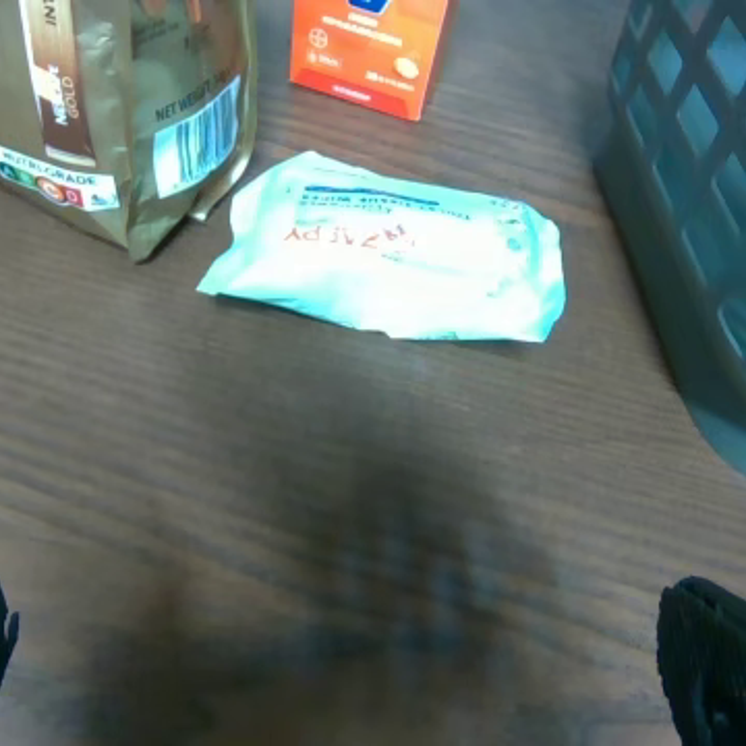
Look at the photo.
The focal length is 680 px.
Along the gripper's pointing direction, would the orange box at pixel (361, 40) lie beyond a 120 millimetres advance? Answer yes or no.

yes

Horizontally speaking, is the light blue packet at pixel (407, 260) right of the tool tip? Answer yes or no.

yes

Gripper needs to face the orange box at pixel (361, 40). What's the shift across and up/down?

13 millimetres to the right, 75 millimetres up

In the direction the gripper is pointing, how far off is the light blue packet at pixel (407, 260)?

157 millimetres

